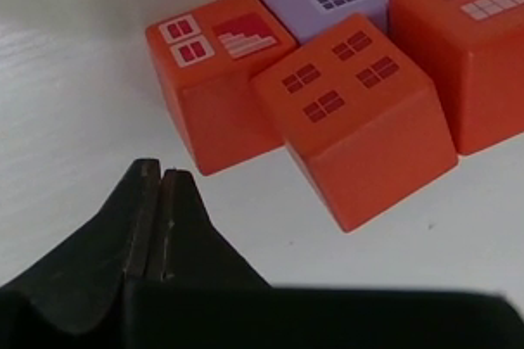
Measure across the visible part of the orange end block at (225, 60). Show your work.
Real size ~ 4.0 cm
Opposite edges: (204, 5), (262, 153)
Size in pixels = sqrt((262 - 204)**2 + (153 - 5)**2) = 159 px
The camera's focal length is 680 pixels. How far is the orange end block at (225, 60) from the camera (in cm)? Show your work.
Distance = focal length * real size / size in pixels = 680 * 4.0 / 159 = 17.1 cm
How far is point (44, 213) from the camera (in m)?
0.197
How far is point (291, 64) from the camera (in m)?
0.150
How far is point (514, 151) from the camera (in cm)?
25.0
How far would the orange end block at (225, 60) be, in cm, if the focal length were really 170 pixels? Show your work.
Distance = focal length * real size / size in pixels = 170 * 4.0 / 159 = 4.3 cm
